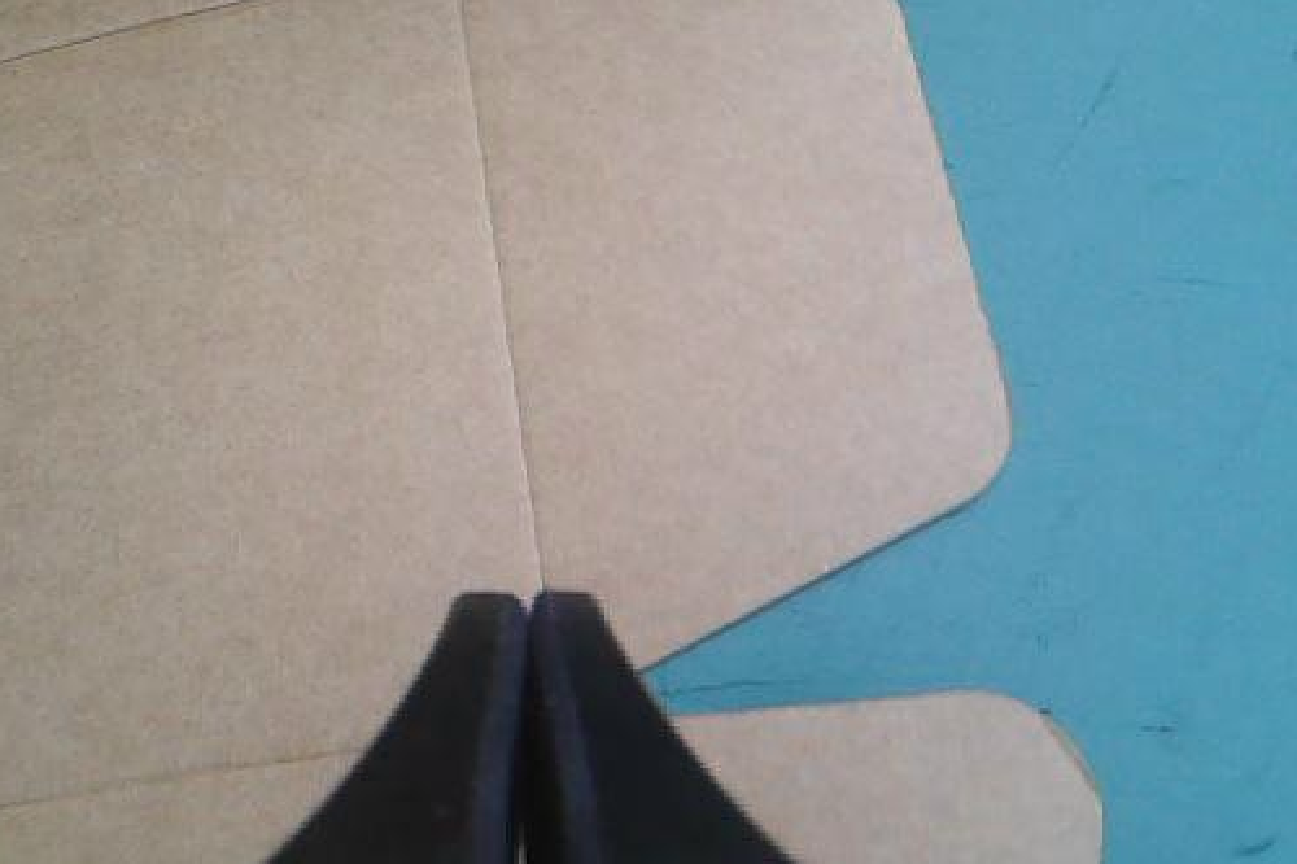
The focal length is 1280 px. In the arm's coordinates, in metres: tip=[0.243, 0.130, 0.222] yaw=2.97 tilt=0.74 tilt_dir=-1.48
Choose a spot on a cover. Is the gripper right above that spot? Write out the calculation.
Cover: pixel (735, 252)
Where the gripper would land: (675, 752)
Error right in the image ≈ 0.016 m
Error up in the image ≈ 0.101 m
Image right, in the arm's axes = (cos(yaw), sin(yaw)) = (cos(2.97), sin(2.97)) = (-0.985, 0.171)
Image up, in the arm's axes = (-sin(yaw), cos(yaw)) = (-0.171, -0.985)
Move = error right × image right + error up × image up = 0.016 × (-0.985, 0.171) + 0.101 × (-0.171, -0.985) = (-0.033, -0.097) m
New position = tip + move = (0.243, 0.130) + (-0.033, -0.097) = (0.210, 0.033) m
Length of the move = √((-0.033)² + (-0.097)²) = 0.102 m
Lined up (within 0.02 m)? 0.102 ≥ 0.02, so no
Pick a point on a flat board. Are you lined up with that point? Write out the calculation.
Flat board: pixel (76, 304)
Where the gripper would land: (675, 752)
Error right in the image ≈ -0.139 m
Error up in the image ≈ 0.100 m
Image right, in the arm's axes = (cos(yaw), sin(yaw)) = (cos(2.97), sin(2.97)) = (-0.985, 0.171)
Image up, in the arm's axes = (-sin(yaw), cos(yaw)) = (-0.171, -0.985)
Move = error right × image right + error up × image up = -0.139 × (-0.985, 0.171) + 0.100 × (-0.171, -0.985) = (0.120, -0.122) m
New position = tip + move = (0.243, 0.130) + (0.120, -0.122) = (0.363, 0.008) m
Length of the move = √(0.120² + (-0.122)²) = 0.171 m
Lined up (within 0.02 m)? 0.171 ≥ 0.02, so no
